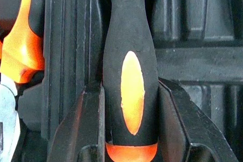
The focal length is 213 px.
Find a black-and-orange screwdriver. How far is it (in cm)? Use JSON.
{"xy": [131, 68], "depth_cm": 7.8}
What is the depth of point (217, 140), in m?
0.06
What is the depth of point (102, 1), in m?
0.10
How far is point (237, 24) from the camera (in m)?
0.09
